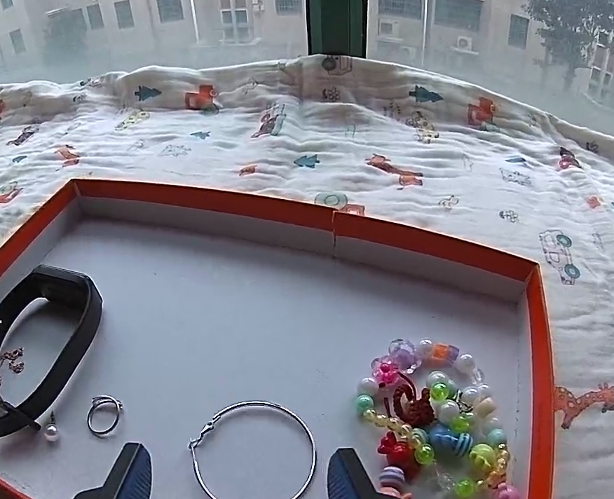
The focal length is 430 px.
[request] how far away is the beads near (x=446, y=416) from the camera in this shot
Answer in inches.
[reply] Around 6.1 inches
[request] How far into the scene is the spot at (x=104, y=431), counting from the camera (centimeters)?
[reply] Around 15.8 centimeters
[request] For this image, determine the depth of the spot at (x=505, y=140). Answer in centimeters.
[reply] Around 37.3 centimeters
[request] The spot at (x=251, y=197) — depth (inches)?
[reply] Around 9.7 inches
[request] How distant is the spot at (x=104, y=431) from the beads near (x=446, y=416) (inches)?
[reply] Around 5.7 inches
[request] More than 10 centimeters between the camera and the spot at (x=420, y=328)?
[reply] Yes
